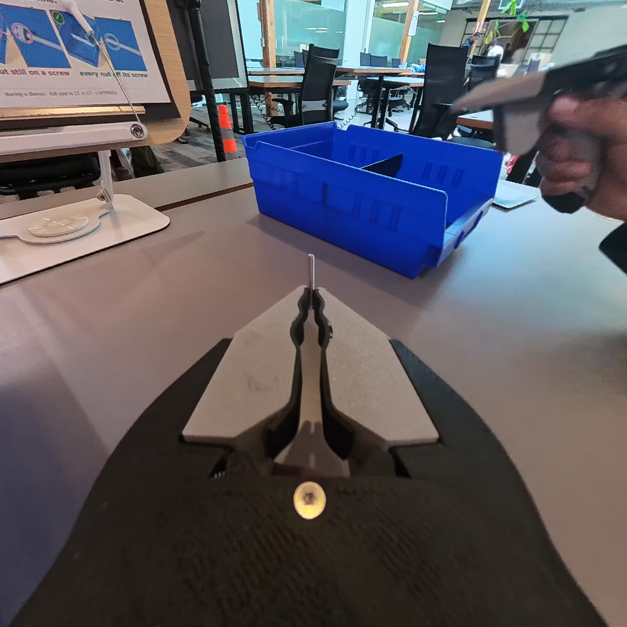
Q1. How much deeper does the dark divider at 385,166 sit in the image than the printed instruction sheet at 73,47?
A1. 17 cm

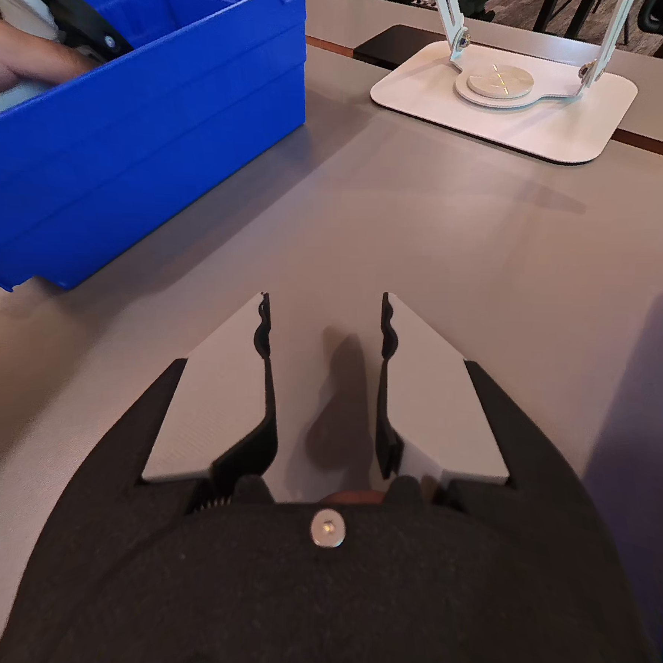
Q2. How much deeper does the grey table at 452,236 sit in the image than the point at 447,336?
A2. 4 cm

